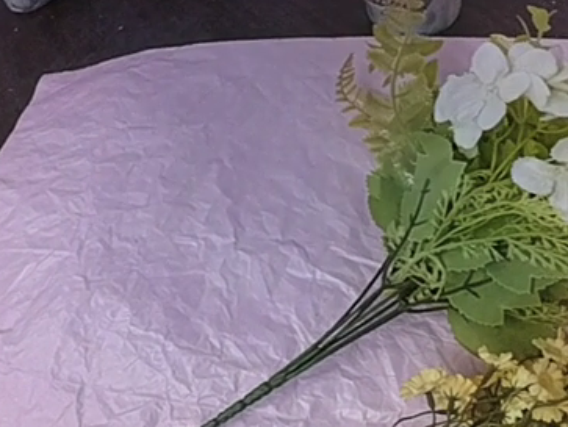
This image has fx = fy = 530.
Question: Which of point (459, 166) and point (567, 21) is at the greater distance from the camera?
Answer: Point (567, 21)

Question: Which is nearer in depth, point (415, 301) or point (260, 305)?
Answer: Point (415, 301)

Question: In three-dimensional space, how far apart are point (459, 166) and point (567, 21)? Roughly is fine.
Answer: 210 millimeters

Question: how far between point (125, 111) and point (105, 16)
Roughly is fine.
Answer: 149 millimeters

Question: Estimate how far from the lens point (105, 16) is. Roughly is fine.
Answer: 475 millimeters

